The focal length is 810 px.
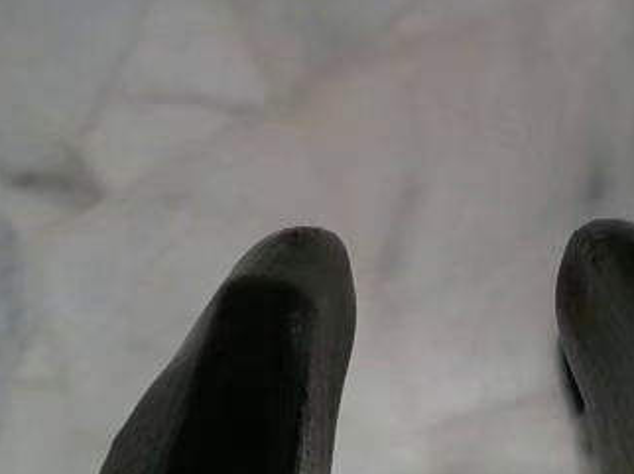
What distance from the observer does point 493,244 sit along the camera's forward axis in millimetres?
683

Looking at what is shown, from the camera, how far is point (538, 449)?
2.243 ft

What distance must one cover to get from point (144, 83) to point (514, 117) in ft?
1.218

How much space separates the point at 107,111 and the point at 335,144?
0.249m

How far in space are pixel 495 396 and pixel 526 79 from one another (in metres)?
0.275

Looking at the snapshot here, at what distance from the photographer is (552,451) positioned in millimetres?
680

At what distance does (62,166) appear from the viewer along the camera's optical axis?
83.8 cm

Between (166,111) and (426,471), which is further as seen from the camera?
(166,111)

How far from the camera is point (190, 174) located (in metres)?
0.795

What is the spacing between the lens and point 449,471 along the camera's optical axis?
2.321 feet

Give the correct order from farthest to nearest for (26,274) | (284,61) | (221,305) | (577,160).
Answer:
(26,274) > (284,61) > (577,160) > (221,305)

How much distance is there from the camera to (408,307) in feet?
2.328

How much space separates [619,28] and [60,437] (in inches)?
26.22

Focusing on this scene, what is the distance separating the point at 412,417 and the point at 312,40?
358mm

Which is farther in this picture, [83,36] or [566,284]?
[83,36]

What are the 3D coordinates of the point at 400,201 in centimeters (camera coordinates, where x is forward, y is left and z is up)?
(70.7, -7.4, 3.1)

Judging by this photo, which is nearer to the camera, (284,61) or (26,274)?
(284,61)

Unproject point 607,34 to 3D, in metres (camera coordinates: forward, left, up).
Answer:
(0.646, -0.243, 0.170)

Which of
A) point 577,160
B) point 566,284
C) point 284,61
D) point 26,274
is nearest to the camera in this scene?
point 566,284

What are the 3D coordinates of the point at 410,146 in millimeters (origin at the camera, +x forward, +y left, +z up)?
(703, -83, 80)

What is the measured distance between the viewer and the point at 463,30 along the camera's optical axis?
68.6 cm

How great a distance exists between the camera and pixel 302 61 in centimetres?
75.1

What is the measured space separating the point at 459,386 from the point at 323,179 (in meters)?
0.220
